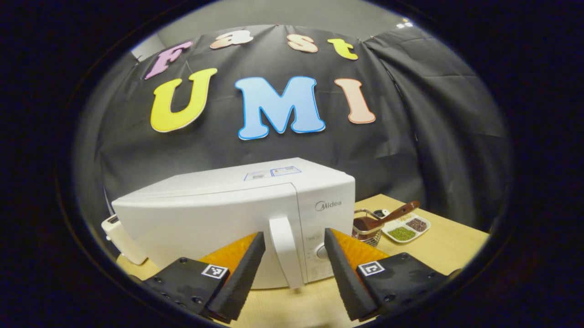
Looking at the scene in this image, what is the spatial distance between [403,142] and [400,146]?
1.88 inches

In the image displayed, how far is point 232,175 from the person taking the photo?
0.28 m

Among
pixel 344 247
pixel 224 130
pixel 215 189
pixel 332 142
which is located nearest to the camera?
pixel 344 247

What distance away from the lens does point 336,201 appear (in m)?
0.17

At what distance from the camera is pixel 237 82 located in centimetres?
51.4

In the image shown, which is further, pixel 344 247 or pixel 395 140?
pixel 395 140

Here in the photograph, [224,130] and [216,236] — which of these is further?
[224,130]

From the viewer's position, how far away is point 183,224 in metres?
0.14

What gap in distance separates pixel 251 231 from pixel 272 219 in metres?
0.03

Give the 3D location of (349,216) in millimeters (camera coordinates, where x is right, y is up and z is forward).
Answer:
(80, -80, 183)

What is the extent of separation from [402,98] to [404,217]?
35.52 inches

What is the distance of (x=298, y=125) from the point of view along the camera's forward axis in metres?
0.60

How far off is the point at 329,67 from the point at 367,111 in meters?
0.36

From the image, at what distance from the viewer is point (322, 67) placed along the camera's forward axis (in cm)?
62.2

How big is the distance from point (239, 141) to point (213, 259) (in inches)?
20.71

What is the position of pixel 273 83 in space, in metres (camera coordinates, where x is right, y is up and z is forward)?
(-0.085, 0.431, 0.563)

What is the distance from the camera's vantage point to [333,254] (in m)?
0.10

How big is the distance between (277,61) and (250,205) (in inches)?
30.19

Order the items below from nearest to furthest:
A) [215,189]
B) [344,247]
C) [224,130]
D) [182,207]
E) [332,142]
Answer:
[344,247] < [182,207] < [215,189] < [224,130] < [332,142]

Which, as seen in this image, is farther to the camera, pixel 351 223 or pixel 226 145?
pixel 226 145

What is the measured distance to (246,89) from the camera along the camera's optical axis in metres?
0.53

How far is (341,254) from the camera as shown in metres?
0.09

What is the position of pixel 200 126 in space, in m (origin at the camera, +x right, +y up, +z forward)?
(-0.369, 0.185, 0.487)
